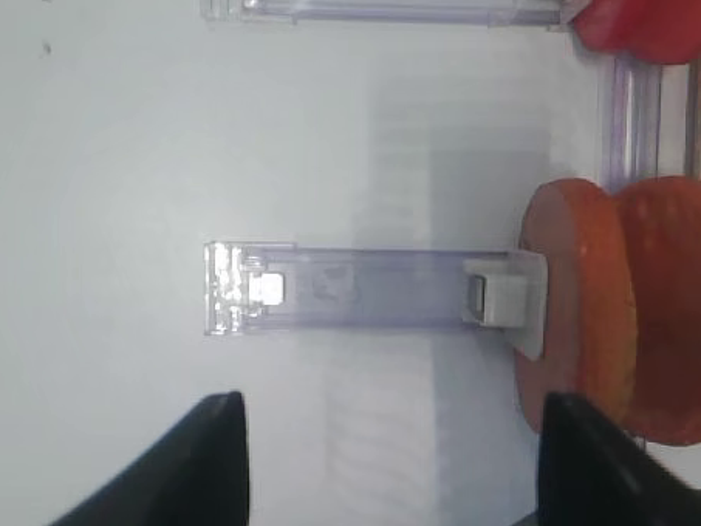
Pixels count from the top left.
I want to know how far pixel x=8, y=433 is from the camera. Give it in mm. 325 mm
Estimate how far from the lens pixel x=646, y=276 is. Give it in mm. 267 mm
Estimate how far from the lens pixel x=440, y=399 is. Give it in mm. 328 mm
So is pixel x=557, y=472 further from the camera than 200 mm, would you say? no
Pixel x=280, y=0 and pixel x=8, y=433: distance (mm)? 210 mm
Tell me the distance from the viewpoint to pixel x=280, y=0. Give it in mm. 310 mm
